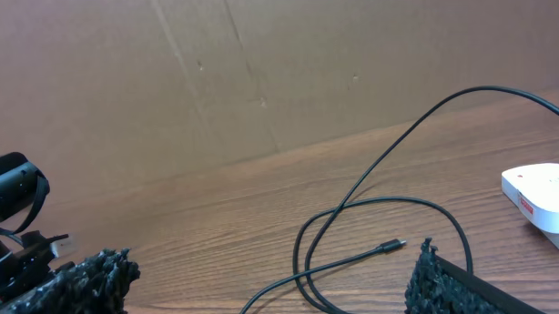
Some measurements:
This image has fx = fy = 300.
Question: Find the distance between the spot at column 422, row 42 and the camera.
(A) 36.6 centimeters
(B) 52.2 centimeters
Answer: (B)

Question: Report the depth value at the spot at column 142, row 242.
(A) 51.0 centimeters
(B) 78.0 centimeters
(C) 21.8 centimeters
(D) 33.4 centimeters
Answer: (A)

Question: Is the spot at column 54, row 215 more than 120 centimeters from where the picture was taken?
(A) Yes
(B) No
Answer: (B)

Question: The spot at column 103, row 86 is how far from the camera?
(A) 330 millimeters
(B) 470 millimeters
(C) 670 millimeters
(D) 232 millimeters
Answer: (C)

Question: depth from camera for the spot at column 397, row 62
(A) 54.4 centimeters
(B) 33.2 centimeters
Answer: (A)

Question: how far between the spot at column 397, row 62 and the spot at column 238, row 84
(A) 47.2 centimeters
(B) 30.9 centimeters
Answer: (B)

